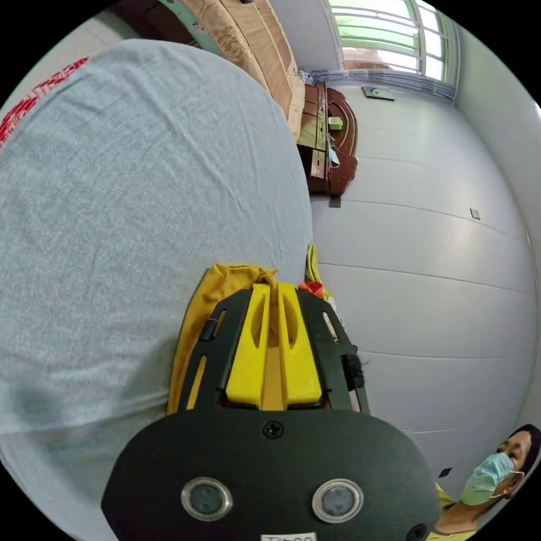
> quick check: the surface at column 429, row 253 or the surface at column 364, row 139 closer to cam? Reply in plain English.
The surface at column 429, row 253, I think.
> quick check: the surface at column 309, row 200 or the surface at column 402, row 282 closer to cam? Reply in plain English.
The surface at column 309, row 200, I think.
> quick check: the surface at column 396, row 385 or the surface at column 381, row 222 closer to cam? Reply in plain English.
The surface at column 396, row 385, I think.
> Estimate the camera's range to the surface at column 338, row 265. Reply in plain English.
Depth: 55.9 inches.
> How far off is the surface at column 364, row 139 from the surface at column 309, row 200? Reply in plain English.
About 64.3 inches, straight-line.
